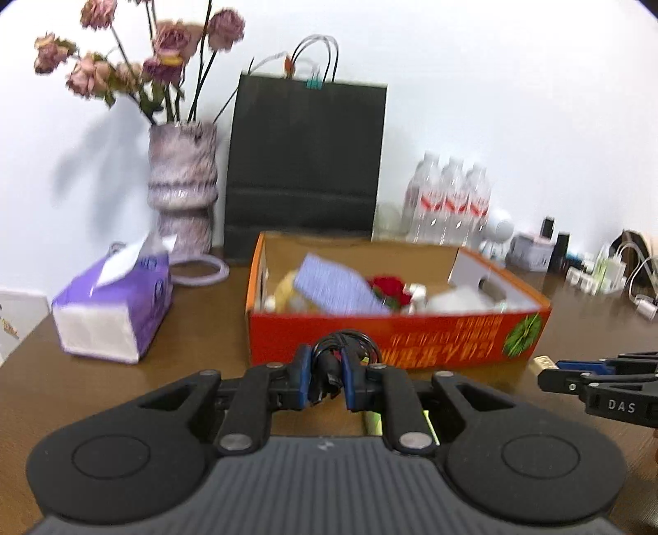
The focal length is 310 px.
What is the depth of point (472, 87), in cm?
55.8
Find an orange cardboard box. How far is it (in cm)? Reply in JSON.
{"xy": [455, 340], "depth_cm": 27.3}
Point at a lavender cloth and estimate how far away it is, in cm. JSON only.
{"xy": [334, 287], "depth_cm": 30.1}
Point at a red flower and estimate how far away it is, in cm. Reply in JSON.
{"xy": [387, 287], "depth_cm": 34.8}
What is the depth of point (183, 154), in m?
0.435
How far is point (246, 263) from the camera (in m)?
0.518
